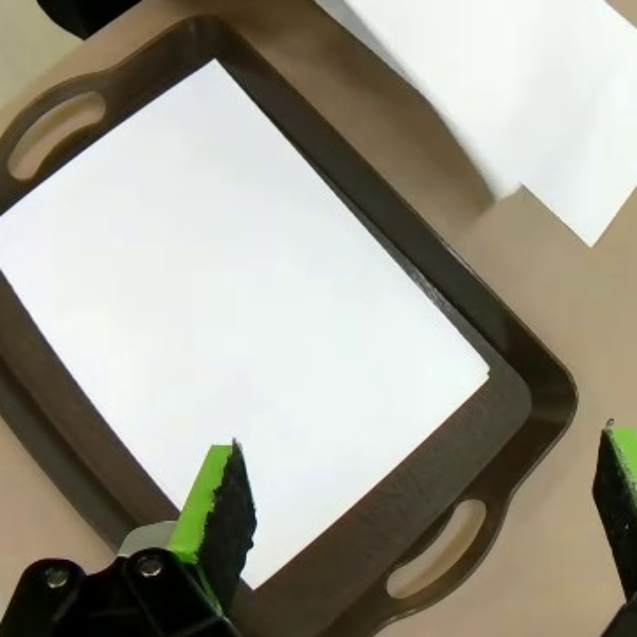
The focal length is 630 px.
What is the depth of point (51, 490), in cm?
35.2
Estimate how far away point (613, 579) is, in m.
0.422
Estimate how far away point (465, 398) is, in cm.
42.2
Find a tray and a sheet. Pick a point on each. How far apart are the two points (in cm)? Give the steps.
Tray: at (326, 604), depth ≈ 37.3 cm
Sheet: at (217, 301), depth ≈ 40.1 cm
Offset across the image ≈ 21.0 cm
Depth offset = 40.1 - 37.3 = 2.8 cm
Straight-line distance = √(offset across the image² + depth offset²) = √(21.0² + 2.8²) = 21.2 cm
